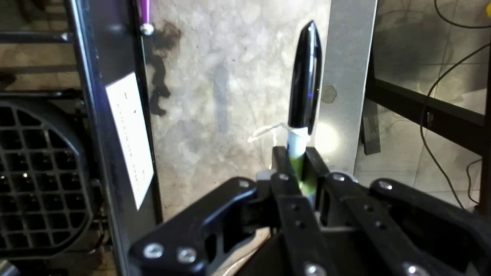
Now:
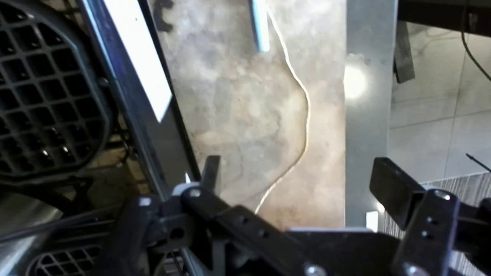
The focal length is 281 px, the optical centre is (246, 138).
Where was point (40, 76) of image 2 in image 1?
[38, 169]
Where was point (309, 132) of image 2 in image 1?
hidden
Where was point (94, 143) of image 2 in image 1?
[74, 232]
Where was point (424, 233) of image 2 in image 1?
on the gripper
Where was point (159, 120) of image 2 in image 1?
[138, 207]
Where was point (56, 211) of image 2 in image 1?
[9, 269]
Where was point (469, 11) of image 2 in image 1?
[427, 110]
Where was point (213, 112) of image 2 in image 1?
[189, 189]
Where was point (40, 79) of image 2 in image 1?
[37, 172]
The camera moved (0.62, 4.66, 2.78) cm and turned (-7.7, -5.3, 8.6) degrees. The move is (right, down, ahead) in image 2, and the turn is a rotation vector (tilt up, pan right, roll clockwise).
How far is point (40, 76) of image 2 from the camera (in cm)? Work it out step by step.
Match in image 1: (38, 169)
Lens distortion: small
With the camera's turn undone = (38, 169) rotated by (7.7, 5.3, -8.6) degrees = (81, 157)
Disparity in y = 157 − 76 = 81 px
Pixels from centre = 157 − 138 = 19 px
Depth = (focal length × move down − pixels from centre × move ahead) / disparity = (281 × 4.66 − 19 × 2.78) / 81 = (1309.46 − 52.82) / 81 = 1256.64 / 81 = 15.5 cm
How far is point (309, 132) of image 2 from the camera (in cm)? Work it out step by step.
Match in image 1: hidden, so can't triangulate
Depth ≈ 30.2 cm
